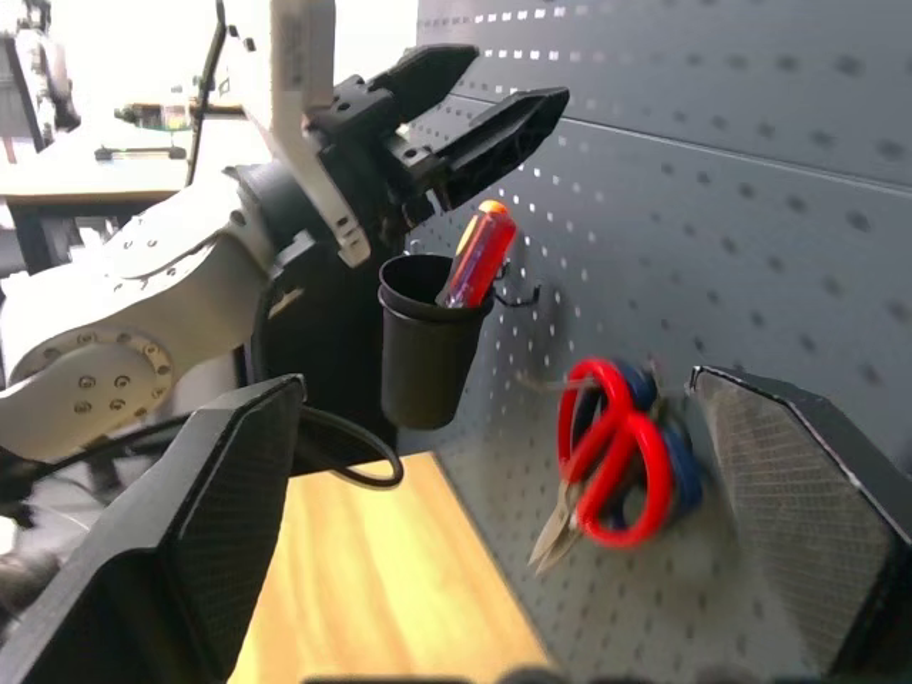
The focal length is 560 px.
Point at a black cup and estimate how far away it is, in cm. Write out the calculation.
Pixel: (425, 391)
Edges: (384, 342), (478, 342)
Size in the image = 478 - 384 = 94 px
Actual size ≈ 7.2 cm
Depth = focal length * actual size / size in the image = 560 * 7.2 / 94 = 42.9 cm
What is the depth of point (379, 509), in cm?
57.2
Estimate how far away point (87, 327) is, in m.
0.21
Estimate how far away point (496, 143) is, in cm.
25.4
